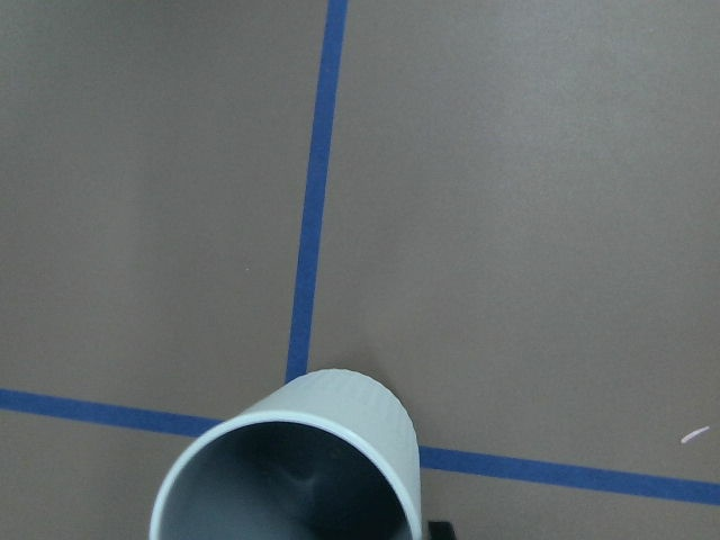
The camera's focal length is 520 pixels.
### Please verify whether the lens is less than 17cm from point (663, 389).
No.

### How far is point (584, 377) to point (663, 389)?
The 3D distance between point (584, 377) and point (663, 389) comes to 3.7cm.

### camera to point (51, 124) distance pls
The camera depth at point (51, 124) is 26.6cm.

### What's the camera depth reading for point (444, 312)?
Looking through the camera, point (444, 312) is about 25.0cm away.

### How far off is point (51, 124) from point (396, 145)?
The distance from point (396, 145) to point (51, 124) is 17.7cm.

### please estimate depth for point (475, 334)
The distance from the camera to point (475, 334) comes out to 24.9cm.

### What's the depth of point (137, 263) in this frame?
Point (137, 263) lies at roughly 25.9cm from the camera.

